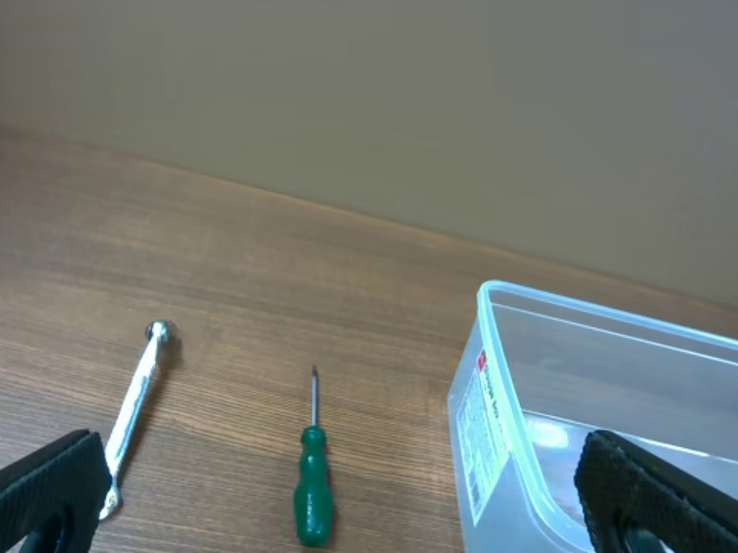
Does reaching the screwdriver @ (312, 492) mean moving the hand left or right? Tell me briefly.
Left for the screwdriver @ (312, 492).
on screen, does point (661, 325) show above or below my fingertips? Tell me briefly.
In the picture, point (661, 325) is above the fingertips.
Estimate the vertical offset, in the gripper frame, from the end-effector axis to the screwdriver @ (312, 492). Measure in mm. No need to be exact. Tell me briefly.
Should be 145 mm down.
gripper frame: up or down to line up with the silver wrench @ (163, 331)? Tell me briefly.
Move down.
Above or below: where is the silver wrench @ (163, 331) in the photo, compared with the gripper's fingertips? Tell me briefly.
In the photo, the silver wrench @ (163, 331) is above the gripper's fingertips.
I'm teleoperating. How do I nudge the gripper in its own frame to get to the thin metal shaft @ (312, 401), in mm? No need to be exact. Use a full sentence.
You'd move 24 mm to the left, 150 mm down and 194 mm forward.
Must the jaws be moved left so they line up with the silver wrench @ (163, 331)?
yes
